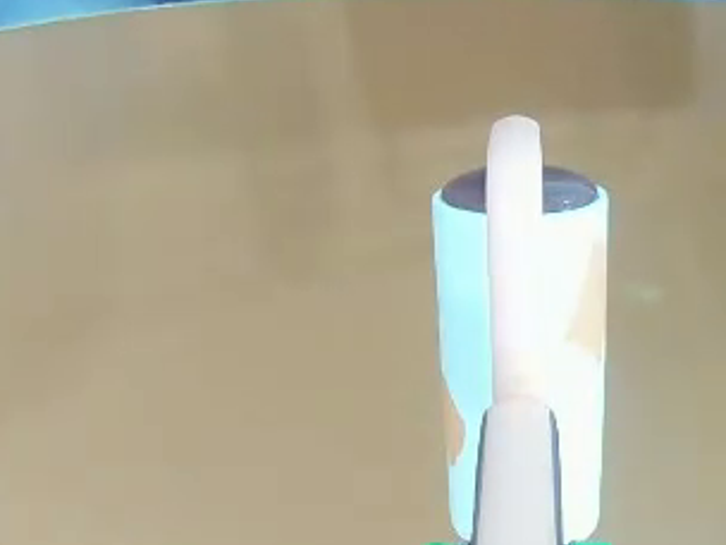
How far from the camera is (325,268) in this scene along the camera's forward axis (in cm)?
50.8

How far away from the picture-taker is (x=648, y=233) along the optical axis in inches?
22.78

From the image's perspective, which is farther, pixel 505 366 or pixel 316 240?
pixel 316 240

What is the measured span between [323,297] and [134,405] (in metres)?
0.12

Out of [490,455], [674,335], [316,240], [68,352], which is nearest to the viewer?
[490,455]

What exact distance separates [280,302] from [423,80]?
169 mm

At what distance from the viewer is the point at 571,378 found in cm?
17.6

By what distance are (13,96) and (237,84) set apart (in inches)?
5.23

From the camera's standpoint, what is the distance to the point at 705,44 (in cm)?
61.8

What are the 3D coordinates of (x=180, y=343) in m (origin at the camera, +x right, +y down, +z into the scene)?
(-0.103, 0.038, 0.478)

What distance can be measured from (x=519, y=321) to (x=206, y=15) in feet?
1.33

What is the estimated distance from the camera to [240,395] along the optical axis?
0.48 meters

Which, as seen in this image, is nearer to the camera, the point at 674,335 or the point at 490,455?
the point at 490,455

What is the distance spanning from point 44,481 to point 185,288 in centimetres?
13.3

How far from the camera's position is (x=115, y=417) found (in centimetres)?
46.2

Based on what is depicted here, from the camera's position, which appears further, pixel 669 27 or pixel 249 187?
pixel 669 27

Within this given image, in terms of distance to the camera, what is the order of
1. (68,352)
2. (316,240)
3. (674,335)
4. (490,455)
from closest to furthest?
(490,455)
(68,352)
(316,240)
(674,335)

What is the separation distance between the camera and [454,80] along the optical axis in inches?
21.62

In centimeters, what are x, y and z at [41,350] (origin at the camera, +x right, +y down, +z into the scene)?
(-17.8, 3.9, 45.6)

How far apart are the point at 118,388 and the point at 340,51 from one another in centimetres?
24.0

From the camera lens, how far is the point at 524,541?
0.421 ft

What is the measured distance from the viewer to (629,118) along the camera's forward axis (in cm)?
58.7

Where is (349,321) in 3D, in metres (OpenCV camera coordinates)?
(-0.008, 0.028, 0.508)
